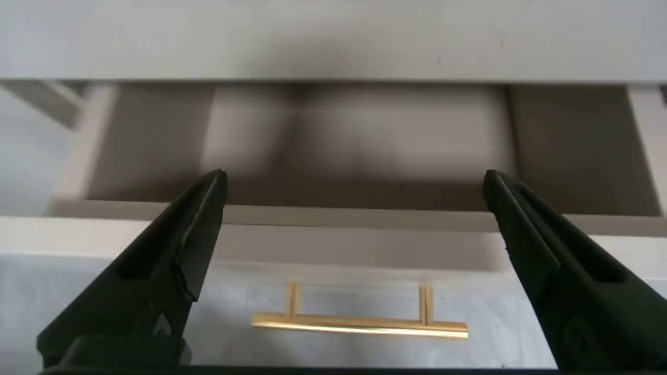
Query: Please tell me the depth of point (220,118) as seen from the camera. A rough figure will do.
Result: 377 millimetres
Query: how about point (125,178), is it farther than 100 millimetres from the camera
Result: yep
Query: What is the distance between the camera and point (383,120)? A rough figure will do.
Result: 363 millimetres
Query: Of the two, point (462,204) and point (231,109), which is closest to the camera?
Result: point (462,204)
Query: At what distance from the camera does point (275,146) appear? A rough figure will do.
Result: 365 millimetres
